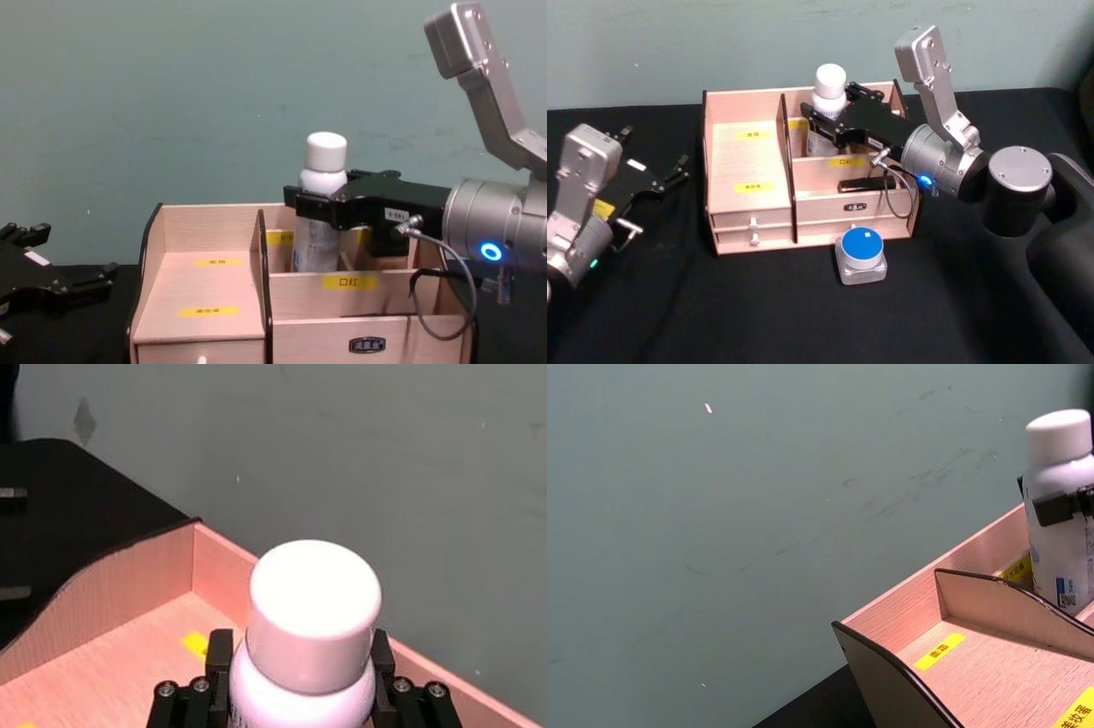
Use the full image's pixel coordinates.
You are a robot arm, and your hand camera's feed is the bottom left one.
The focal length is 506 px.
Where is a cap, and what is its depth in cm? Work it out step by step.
Location: (310, 622)
Edges: (291, 691), (328, 542)
Size in pixels = sqrt((328 - 291)^2 + (691 - 542)^2) = 154 px
Real size ≈ 3.9 cm
Depth = focal length * real size / size in pixels = 506 * 3.9 / 154 = 12.8 cm
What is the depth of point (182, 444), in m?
0.60
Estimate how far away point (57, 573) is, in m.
0.49
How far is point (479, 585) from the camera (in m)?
0.39
